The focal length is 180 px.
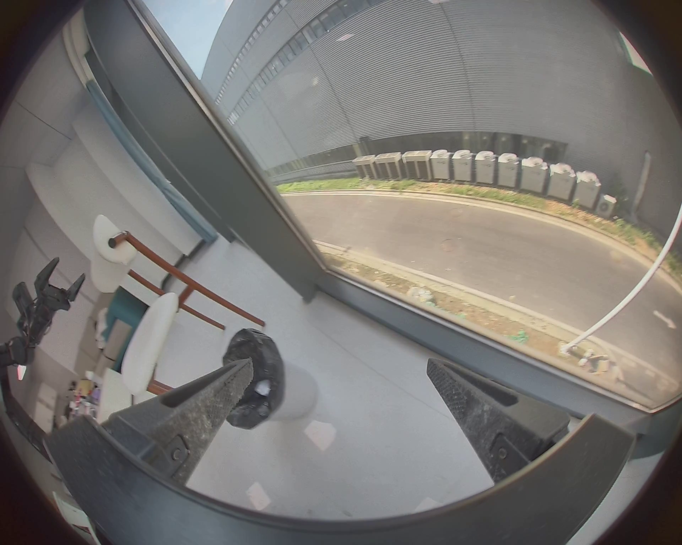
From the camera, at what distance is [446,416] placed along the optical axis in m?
0.36

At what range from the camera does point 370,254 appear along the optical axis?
498 millimetres

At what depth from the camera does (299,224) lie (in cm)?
61.6

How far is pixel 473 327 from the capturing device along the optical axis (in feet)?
1.30

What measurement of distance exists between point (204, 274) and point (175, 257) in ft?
4.57

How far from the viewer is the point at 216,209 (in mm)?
434

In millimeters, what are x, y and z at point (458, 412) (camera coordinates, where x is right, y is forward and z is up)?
(52, 61, -62)

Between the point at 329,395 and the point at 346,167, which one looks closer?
the point at 346,167

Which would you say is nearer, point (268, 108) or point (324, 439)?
point (268, 108)

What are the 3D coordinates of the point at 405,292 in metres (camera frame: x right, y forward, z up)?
(0.188, 0.514, -0.058)

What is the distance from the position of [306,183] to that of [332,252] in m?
0.28

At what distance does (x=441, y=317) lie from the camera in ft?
1.54

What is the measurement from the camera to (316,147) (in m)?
0.30

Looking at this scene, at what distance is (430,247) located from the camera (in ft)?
1.26

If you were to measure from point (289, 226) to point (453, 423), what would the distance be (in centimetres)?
75.7

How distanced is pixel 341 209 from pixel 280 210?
0.788ft

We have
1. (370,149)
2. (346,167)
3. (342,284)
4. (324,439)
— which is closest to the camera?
(370,149)

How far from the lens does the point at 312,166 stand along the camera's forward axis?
0.35 m

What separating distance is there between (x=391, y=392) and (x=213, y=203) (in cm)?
71.8

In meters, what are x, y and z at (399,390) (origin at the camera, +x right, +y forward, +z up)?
(0.166, 0.451, -0.329)

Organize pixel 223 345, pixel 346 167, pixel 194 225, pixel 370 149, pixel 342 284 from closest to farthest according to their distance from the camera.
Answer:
pixel 370 149
pixel 346 167
pixel 342 284
pixel 223 345
pixel 194 225

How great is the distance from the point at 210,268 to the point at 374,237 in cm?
184.9

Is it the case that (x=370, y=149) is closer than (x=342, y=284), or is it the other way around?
(x=370, y=149)
